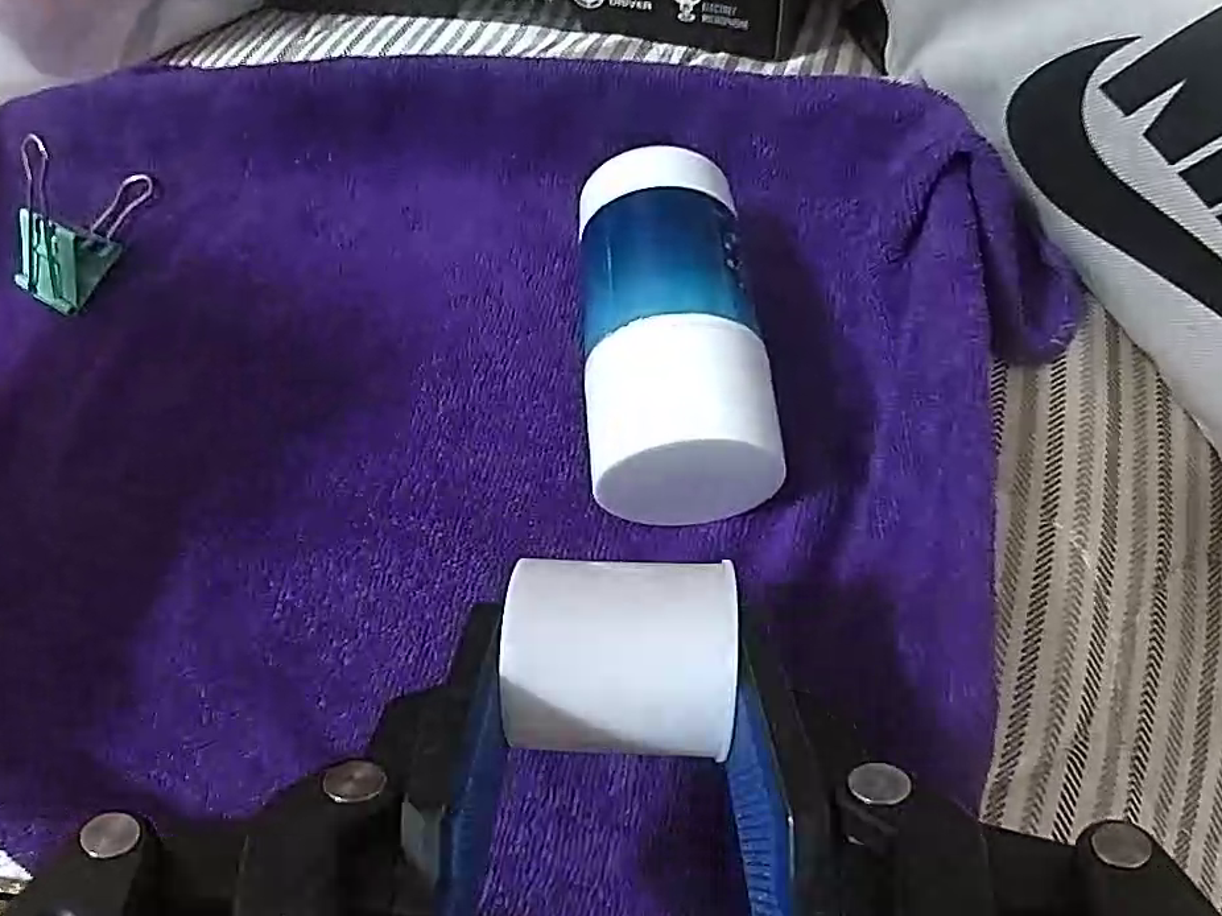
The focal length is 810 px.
**Would taping a card over the right half of the image leave the green binder clip mostly uncovered?**
Yes.

**If the two objects switched spots, which would shift left in the camera's view, the green binder clip or the white cap at (684, 438)?**
The white cap.

